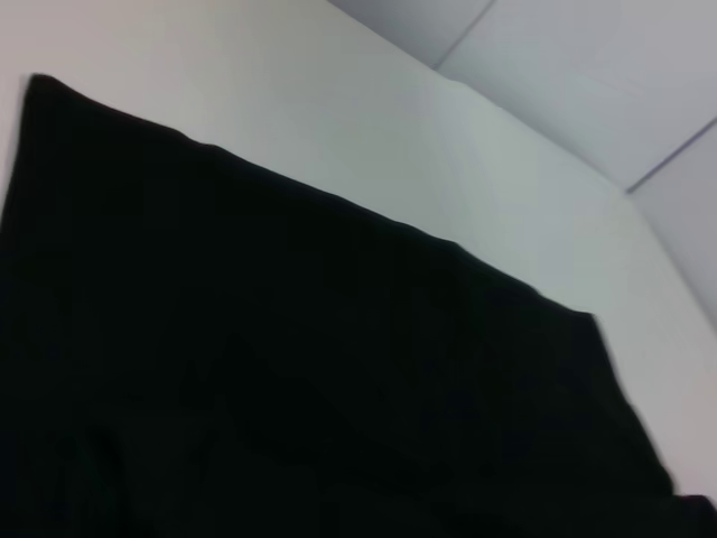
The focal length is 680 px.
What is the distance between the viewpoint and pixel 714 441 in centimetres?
66.9

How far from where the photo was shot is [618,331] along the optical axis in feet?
2.266

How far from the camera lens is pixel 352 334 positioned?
1.356ft

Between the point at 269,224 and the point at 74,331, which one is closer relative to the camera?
the point at 74,331

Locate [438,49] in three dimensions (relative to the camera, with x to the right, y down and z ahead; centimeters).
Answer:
(11.4, -29.0, 88.9)

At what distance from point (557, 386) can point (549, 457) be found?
0.264 feet

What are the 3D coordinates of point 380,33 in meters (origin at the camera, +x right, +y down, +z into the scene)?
(0.037, -0.302, 0.861)

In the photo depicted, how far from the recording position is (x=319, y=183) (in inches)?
19.97

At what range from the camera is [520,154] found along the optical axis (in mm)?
860

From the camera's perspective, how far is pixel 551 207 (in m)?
0.803

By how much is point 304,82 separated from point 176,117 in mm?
185

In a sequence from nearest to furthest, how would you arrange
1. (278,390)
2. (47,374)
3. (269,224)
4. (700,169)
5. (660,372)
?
1. (47,374)
2. (278,390)
3. (269,224)
4. (660,372)
5. (700,169)

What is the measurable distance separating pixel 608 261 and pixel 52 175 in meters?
0.646

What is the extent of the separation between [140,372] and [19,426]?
0.058 metres

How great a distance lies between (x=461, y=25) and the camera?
0.869 meters

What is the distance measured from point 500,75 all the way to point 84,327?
758mm

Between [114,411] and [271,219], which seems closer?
[114,411]

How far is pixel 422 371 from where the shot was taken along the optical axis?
43.4cm

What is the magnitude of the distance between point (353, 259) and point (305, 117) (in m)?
0.157

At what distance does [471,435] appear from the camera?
423mm

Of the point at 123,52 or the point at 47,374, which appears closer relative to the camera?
the point at 47,374

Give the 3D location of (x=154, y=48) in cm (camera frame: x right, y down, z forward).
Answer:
(-13.8, -15.8, 48.4)

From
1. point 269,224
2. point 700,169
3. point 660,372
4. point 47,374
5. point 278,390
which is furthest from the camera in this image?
point 700,169
